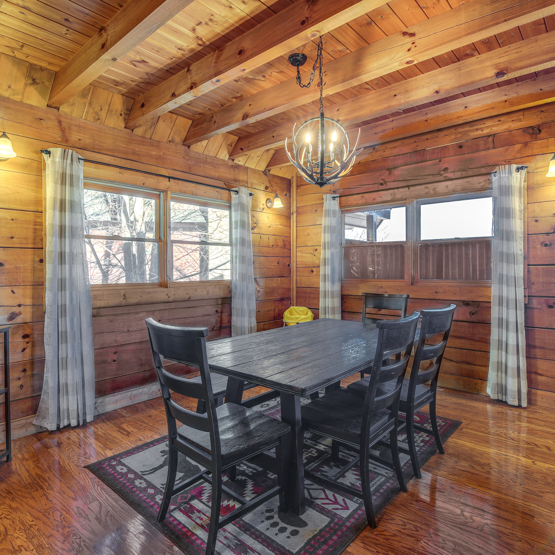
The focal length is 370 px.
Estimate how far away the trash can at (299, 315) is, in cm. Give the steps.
Endpoints: (282, 319), (312, 313)
True span ~ 37.8 cm
Apparent span = sqrt((312 - 282)**2 + (319 - 313)**2) = 31 px
Depth = focal length * true span / apparent span = 370 * 37.8 / 31 = 451.2 cm
